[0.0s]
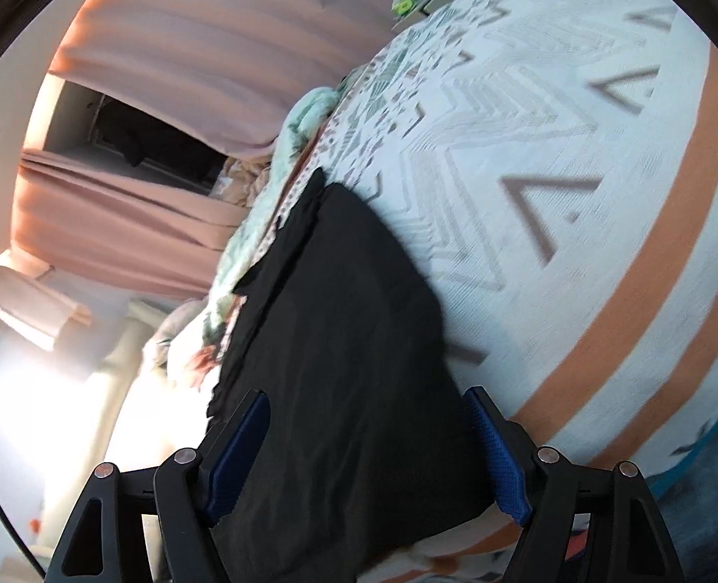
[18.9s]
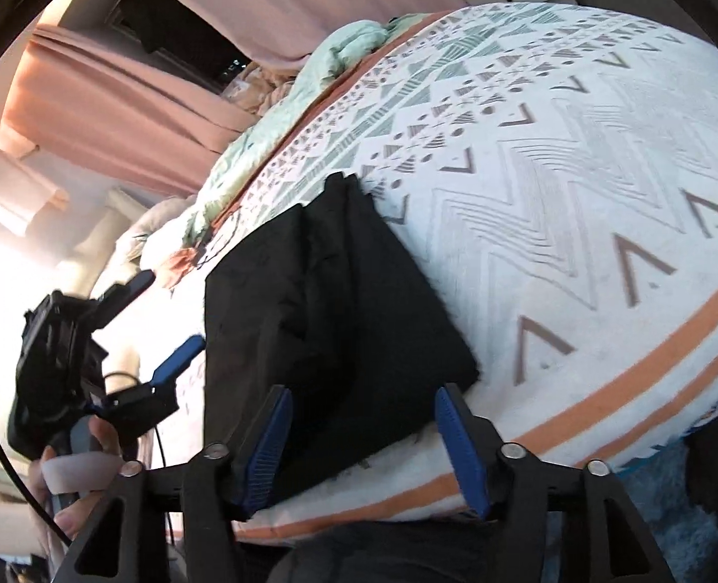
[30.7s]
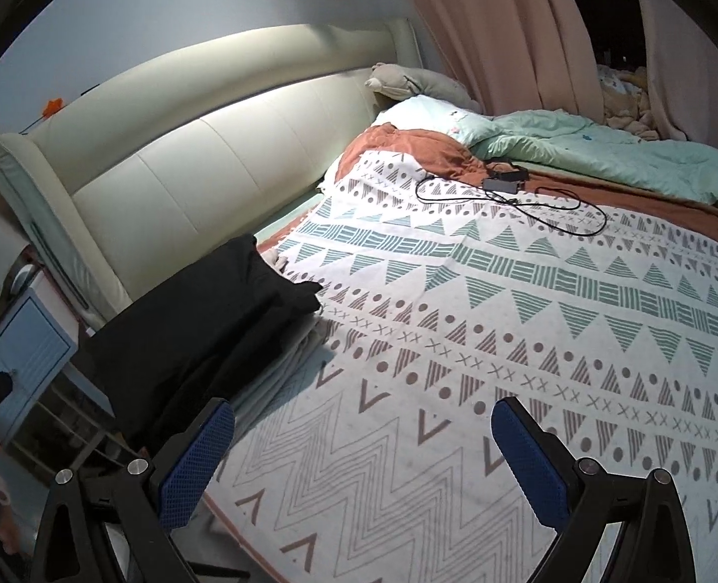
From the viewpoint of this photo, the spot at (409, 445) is 301 millimeters away.
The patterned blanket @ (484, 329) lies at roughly 406 millimeters from the camera.
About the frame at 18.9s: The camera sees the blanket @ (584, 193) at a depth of 166 millimeters.
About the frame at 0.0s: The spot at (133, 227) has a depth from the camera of 1461 millimeters.
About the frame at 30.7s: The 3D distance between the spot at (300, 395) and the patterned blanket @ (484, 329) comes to 268 millimeters.
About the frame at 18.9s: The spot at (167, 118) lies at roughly 1223 millimeters from the camera.
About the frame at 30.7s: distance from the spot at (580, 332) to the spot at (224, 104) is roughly 1068 millimeters
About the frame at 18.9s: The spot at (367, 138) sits 481 millimeters from the camera.
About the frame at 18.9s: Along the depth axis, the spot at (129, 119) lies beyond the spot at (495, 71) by 837 millimeters.
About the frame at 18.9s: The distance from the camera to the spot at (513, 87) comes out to 275 millimeters.
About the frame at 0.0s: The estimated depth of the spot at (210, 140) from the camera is 1321 millimeters.
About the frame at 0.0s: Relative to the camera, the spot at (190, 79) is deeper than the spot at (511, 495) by 1134 millimeters.
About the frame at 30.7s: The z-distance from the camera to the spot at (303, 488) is 287 millimeters.
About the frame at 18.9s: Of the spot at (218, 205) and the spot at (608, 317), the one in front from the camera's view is the spot at (608, 317).
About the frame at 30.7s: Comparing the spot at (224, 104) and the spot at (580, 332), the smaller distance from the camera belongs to the spot at (580, 332).
